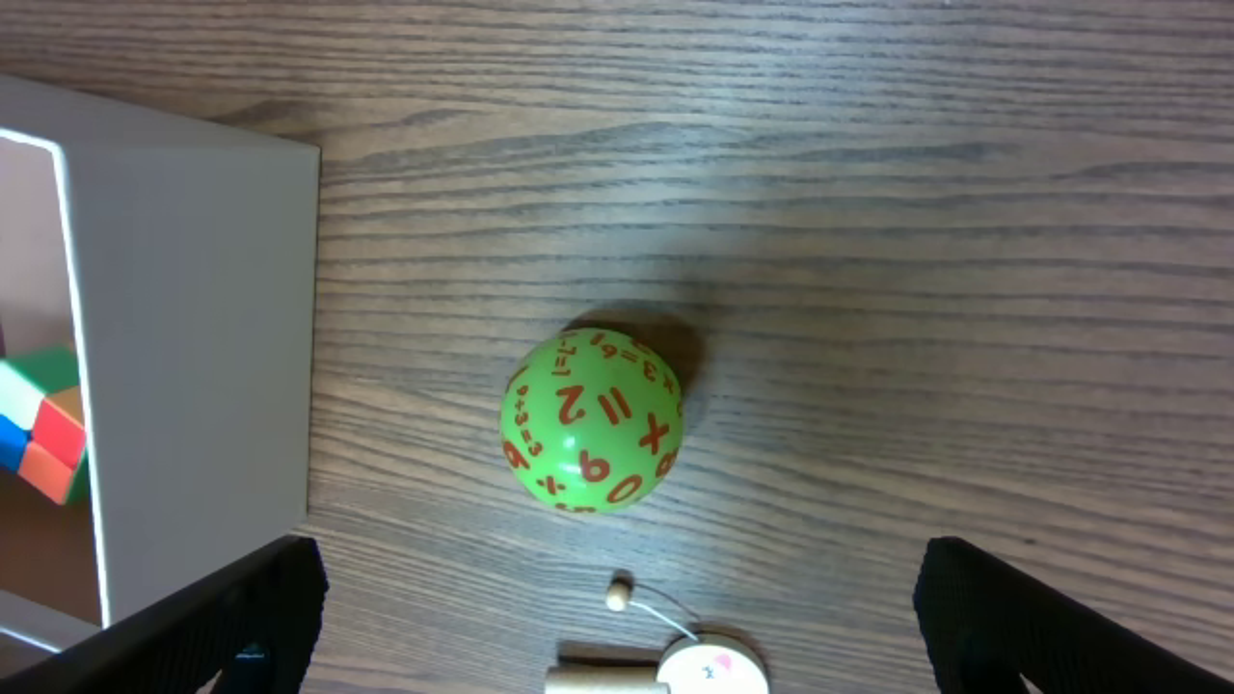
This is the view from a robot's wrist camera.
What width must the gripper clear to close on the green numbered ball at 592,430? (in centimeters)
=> My estimate is 6.0 centimeters.
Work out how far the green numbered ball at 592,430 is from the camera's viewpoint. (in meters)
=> 0.194 meters from the camera.
